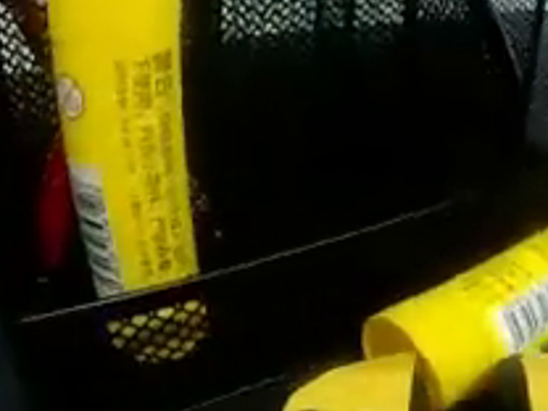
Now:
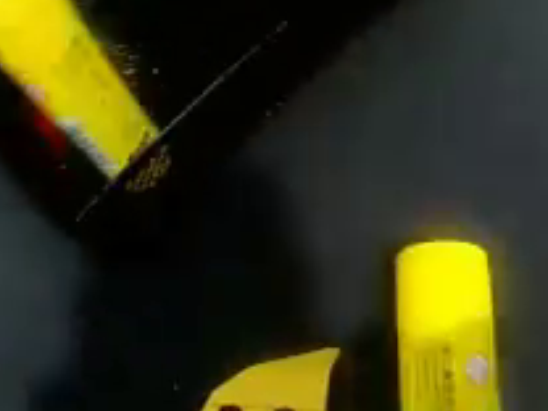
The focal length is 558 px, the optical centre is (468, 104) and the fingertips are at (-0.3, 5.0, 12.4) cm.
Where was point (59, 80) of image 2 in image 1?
[114, 93]
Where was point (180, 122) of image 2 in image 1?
[243, 272]
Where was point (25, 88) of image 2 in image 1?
[63, 80]
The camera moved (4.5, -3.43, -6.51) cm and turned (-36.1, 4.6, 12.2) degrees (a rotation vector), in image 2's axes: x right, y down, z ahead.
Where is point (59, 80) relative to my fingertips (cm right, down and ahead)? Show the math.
In image 1: (114, 93)
Lens distortion: large, but it mostly cancels out here
With the camera's turn undone = (114, 93) rotated by (36.1, -4.6, -12.2) degrees = (-71, -215)
Shift in y = -215 − 80 = -295 px
Pixels from centre = -215 − 104 = -319 px
Depth = (focal length × move down − pixels from centre × move ahead) / shift = (558 × (-3.43) − (-319) × (-6.51)) / (-295) = (-1913.94 − 2076.69) / (-295) = -3990.63 / (-295) = 13.5 cm
Right of the camera ≈ -12.4 cm
Down from the camera ≈ -0.7 cm
Offset = (right, down, depth) − fingertips = (-12.4, -0.7, 13.5) − (-0.3, 5.0, 12.4) = (-12.1, -5.7, 1.1) cm
Is that point where the fingertips would close? no
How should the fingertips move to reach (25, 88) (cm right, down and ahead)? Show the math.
In image 1: (63, 80)
Lens distortion: large, but it mostly cancels out here
With the camera's turn undone = (63, 80) rotated by (36.1, -4.6, -12.2) degrees = (-148, -220)
Shift in y = -220 − 88 = -308 px
Pixels from centre = -220 − 104 = -324 px
Depth = (focal length × move down − pixels from centre × move ahead) / shift = (558 × (-3.43) − (-324) × (-6.51)) / (-308) = (-1913.94 − 2109.24) / (-308) = -4023.18 / (-308) = 13.1 cm
Right of the camera ≈ -13.6 cm
Down from the camera ≈ -0.5 cm
Offset = (right, down, depth) − fingertips = (-13.6, -0.5, 13.1) − (-0.3, 5.0, 12.4) = (-13.3, -5.5, 0.7) cm
Is that point where the fingertips would close? no
